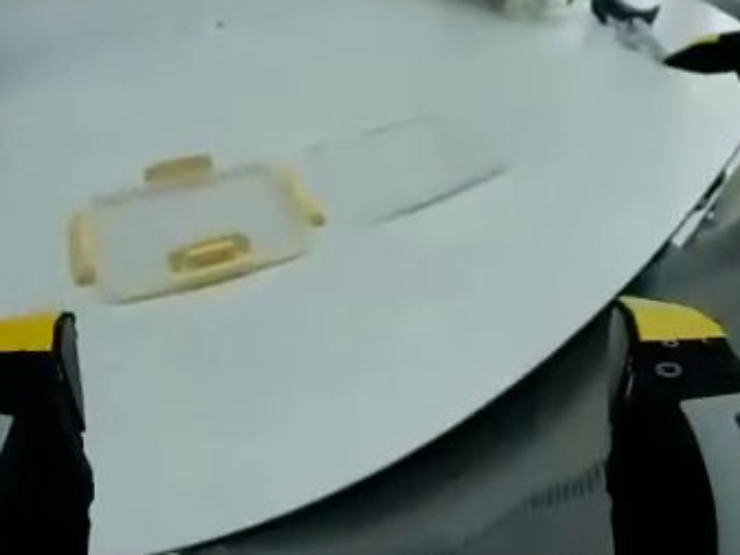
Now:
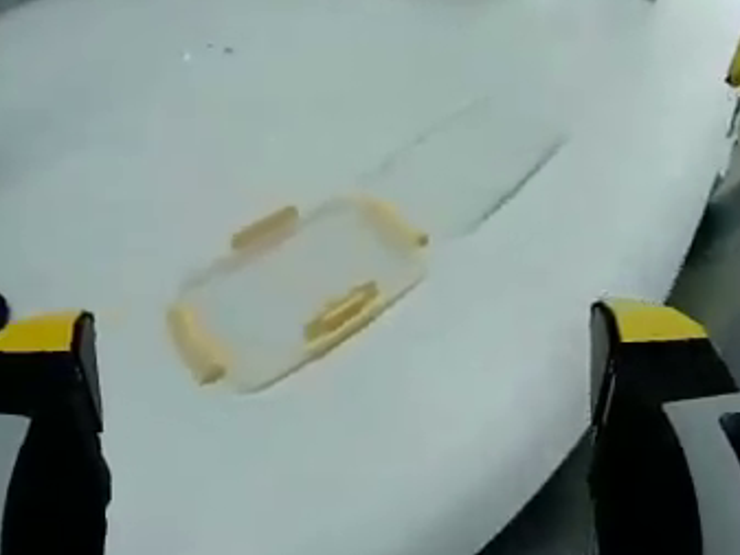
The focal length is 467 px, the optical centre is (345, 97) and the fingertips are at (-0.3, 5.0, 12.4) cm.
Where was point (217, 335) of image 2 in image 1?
[101, 247]
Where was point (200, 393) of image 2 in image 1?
[74, 292]
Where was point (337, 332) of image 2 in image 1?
[204, 272]
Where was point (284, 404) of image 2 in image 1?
[144, 321]
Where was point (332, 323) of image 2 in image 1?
[198, 261]
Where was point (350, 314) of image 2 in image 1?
[218, 258]
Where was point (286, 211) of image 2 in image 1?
[198, 159]
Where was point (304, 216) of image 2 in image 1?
[221, 170]
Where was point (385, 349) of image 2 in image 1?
[253, 301]
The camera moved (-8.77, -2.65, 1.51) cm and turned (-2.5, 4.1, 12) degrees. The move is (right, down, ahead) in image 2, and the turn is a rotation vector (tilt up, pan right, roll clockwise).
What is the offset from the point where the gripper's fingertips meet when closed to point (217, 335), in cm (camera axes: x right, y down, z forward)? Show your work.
Same point in image 1: (101, 247)
Lens distortion: too large to triangulate
Depth by eye ~ 29.0 cm
Right of the camera ~ -9.1 cm
Down from the camera ~ 16.8 cm
From the fingertips = (right, down, depth) - fingertips = (-9.1, 16.8, 29.0) - (-0.3, 5.0, 12.4) = (-8.8, 11.8, 16.6) cm
Between the fingers? no
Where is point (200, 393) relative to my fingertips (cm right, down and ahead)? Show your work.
Same point in image 1: (74, 292)
Lens distortion: too large to triangulate
Depth by eye ~ 25.2 cm
Right of the camera ~ -9.6 cm
Down from the camera ~ 19.6 cm
From the fingertips = (right, down, depth) - fingertips = (-9.6, 19.6, 25.2) - (-0.3, 5.0, 12.4) = (-9.3, 14.6, 12.8) cm
Between the fingers? no
